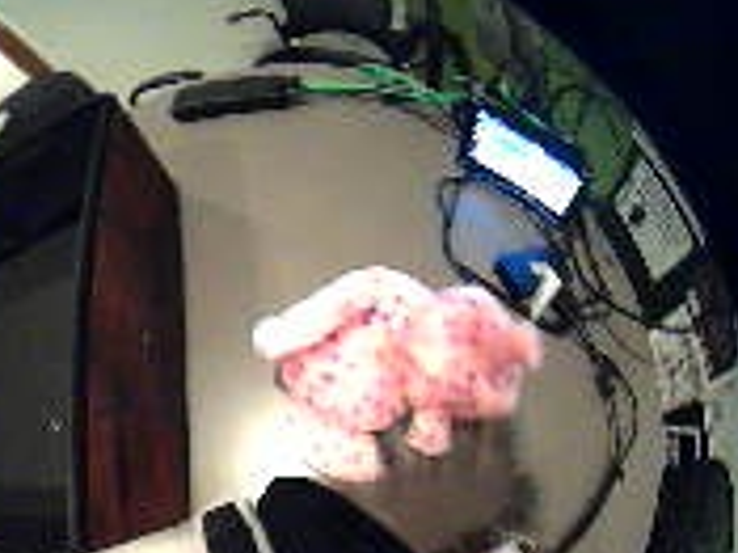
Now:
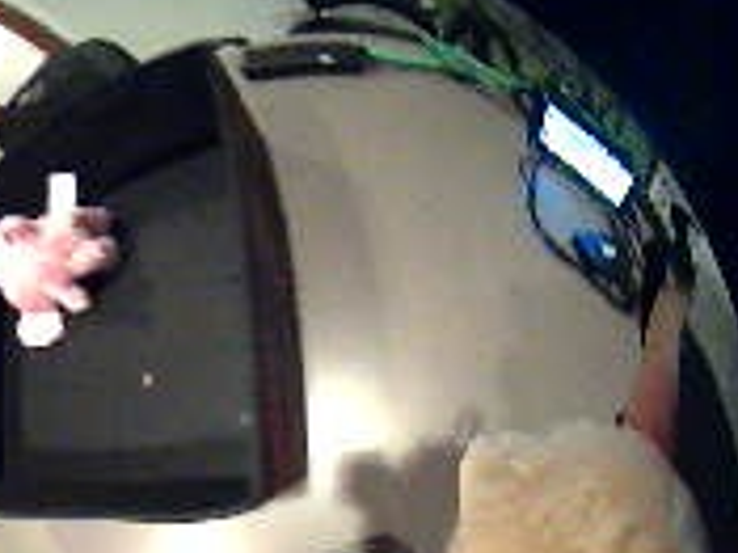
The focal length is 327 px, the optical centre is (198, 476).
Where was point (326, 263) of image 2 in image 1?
[219, 305]
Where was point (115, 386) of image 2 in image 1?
[29, 426]
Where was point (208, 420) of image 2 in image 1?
hidden
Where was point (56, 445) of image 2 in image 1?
out of view
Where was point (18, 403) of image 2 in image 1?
out of view
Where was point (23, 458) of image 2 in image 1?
out of view
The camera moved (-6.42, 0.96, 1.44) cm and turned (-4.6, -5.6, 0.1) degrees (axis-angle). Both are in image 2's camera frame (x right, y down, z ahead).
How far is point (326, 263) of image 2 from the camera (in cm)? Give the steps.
Match in image 1: (219, 305)
Lens distortion: too large to triangulate
Estimated depth ≈ 23.1 cm
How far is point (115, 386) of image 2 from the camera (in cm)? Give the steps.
Match in image 1: (29, 426)
Lens distortion: too large to triangulate
Estimated depth ≈ 32.3 cm
